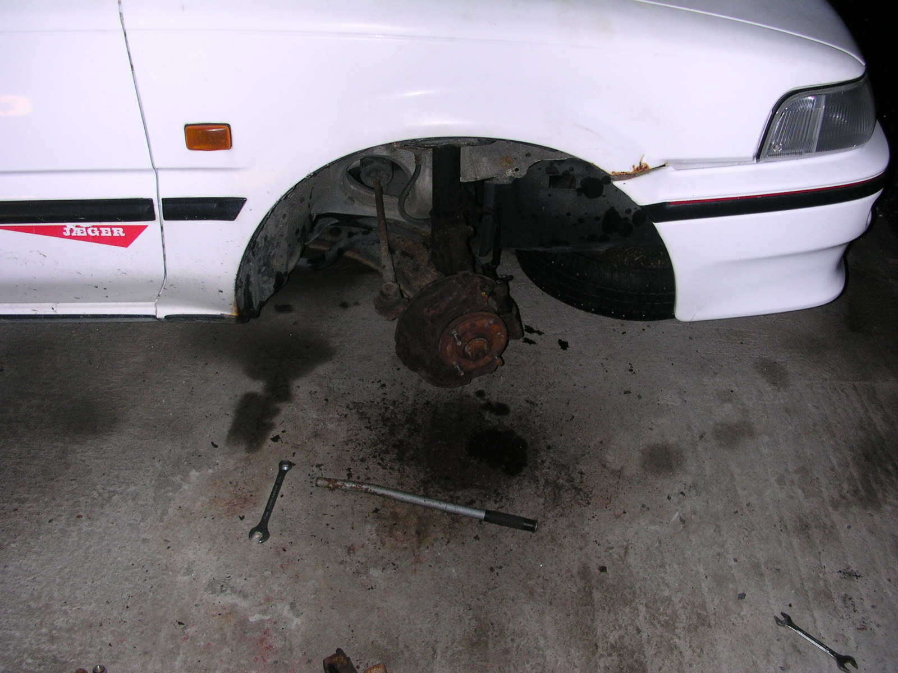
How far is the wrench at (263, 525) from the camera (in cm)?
181.7
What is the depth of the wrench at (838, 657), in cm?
157.6
